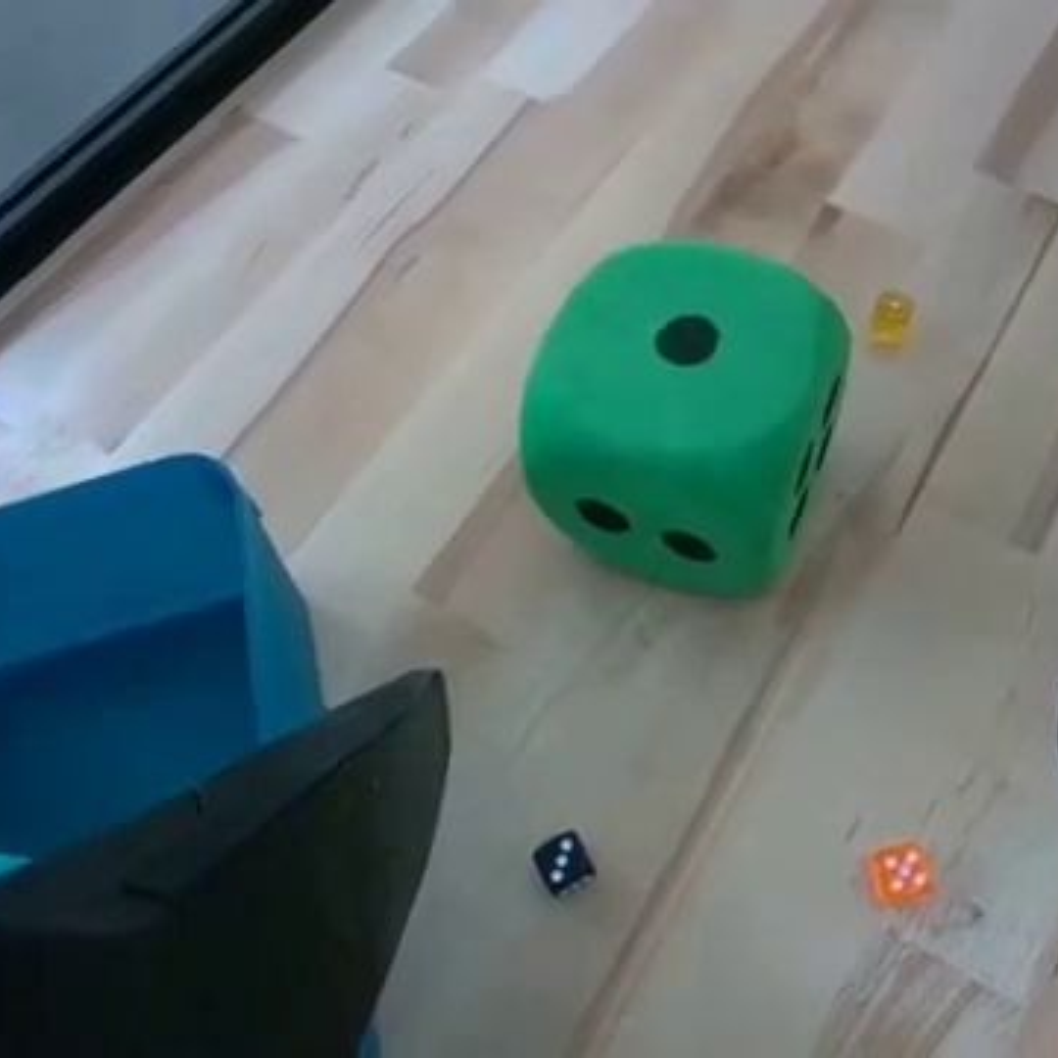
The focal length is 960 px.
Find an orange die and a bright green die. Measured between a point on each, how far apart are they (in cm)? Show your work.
Orange die: at (897, 862), depth ≈ 26.5 cm
Bright green die: at (683, 392), depth ≈ 25.2 cm
Gap across the image ≈ 14.2 cm
Depth gap = 26.5 - 25.2 = 1.3 cm
Straight-line distance = √(gap across the image² + depth gap²) = √(14.2² + 1.3²) = 14.3 cm
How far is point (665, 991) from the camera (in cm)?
25.8
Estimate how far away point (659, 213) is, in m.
0.39
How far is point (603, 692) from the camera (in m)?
0.30
